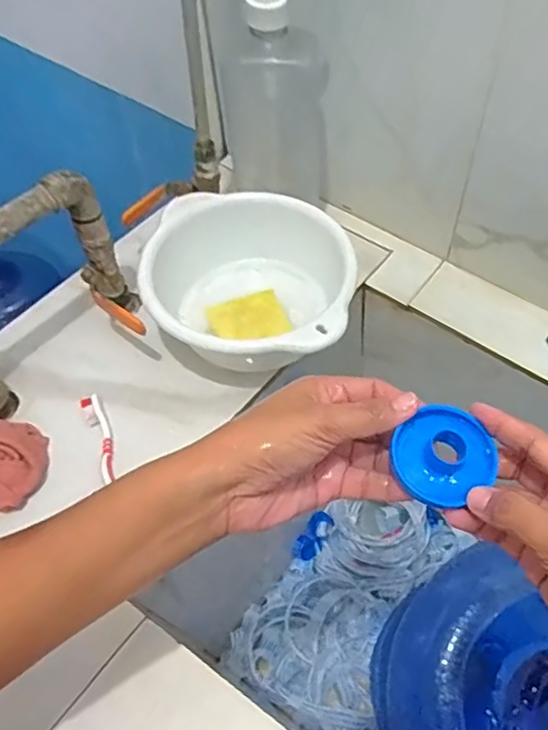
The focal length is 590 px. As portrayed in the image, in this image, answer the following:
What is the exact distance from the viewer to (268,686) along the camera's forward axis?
749 millimetres

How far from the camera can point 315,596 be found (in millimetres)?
816

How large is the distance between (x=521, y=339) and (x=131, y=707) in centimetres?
49.8

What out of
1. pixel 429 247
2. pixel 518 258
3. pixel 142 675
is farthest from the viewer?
pixel 429 247

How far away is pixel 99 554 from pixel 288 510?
3.71 inches

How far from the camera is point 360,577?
32.60 inches

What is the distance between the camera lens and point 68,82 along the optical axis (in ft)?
5.104

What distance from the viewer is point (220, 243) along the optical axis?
65.2 centimetres

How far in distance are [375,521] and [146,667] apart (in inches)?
18.49

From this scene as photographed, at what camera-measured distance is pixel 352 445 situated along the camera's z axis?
33.3 centimetres

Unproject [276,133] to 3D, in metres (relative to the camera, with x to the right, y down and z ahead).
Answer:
(0.005, -0.241, 0.667)

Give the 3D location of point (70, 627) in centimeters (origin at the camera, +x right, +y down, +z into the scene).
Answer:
(-10.3, 13.3, 29.5)

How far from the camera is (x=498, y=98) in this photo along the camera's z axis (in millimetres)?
538

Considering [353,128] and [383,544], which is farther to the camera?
[383,544]

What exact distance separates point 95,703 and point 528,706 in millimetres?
320

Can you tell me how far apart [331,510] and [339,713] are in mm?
278

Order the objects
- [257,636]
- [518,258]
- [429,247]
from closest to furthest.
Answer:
[518,258] → [429,247] → [257,636]

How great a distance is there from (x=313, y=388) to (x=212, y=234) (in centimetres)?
36.6

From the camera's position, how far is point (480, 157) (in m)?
0.579

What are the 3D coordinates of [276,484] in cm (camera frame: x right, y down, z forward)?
(0.1, 6.1, 29.6)

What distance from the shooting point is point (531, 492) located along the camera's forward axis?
29.6 centimetres

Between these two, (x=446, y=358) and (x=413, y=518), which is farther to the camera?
(x=413, y=518)

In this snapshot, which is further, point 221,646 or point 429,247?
point 221,646
